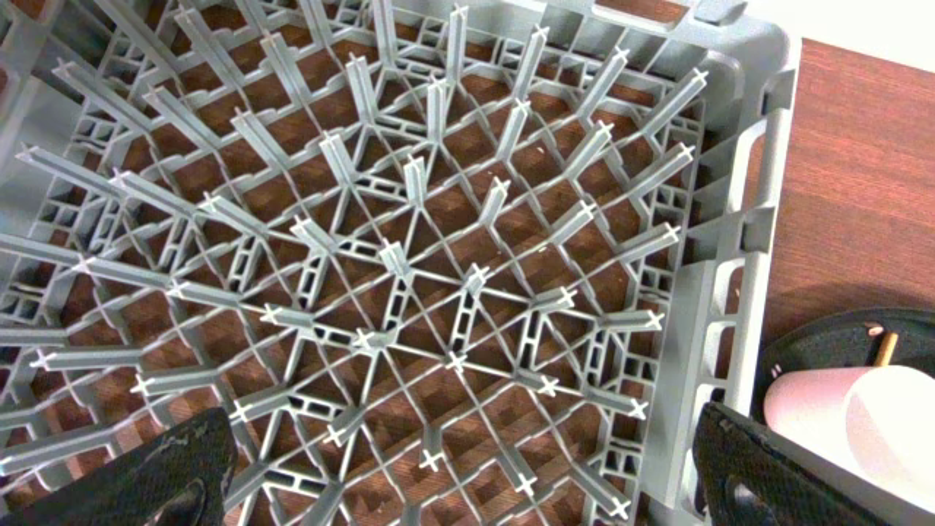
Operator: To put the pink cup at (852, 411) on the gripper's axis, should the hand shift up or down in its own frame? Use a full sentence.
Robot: In gripper coordinates, pointing straight at the pink cup at (852, 411) requires the gripper to move down.
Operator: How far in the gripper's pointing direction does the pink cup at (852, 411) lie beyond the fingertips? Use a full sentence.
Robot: The forward offset of the pink cup at (852, 411) from the gripper's fingertips along the gripper's axis is 14.3 cm.
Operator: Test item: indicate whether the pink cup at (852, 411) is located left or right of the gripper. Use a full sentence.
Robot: To reach the pink cup at (852, 411), the hand has to go right.
